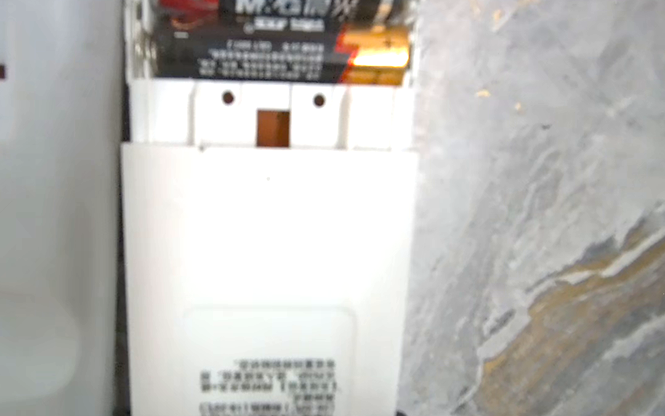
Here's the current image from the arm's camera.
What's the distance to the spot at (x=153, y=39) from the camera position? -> The camera is 6.6cm from the spot at (x=153, y=39).
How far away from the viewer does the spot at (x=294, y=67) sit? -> That's 7.0cm.
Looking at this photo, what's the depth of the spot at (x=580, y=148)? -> Maybe 10.1cm.
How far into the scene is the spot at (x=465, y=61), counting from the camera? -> Estimated at 9.1cm.
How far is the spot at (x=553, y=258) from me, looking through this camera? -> Depth: 10.5cm.
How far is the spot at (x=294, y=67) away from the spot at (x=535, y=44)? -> approx 5.4cm
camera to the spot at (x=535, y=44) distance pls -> Roughly 9.4cm.
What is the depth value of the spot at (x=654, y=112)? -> The depth is 10.3cm.
